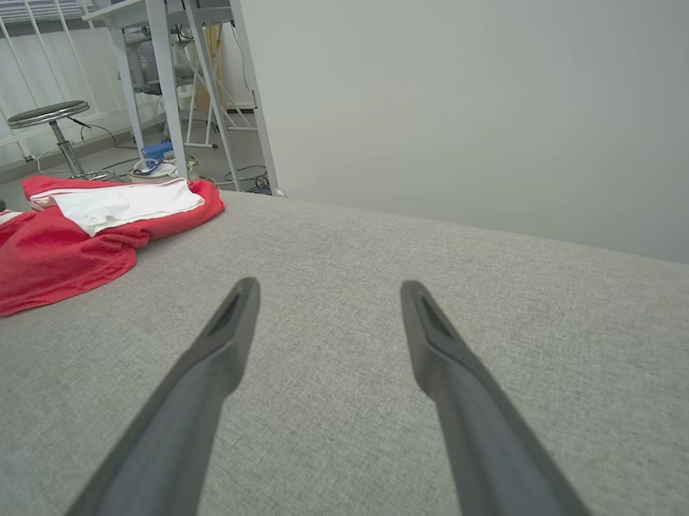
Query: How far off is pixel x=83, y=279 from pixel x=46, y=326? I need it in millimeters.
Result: About 49 millimeters apart.
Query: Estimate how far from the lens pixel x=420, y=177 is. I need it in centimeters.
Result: That's 59.4 centimeters.
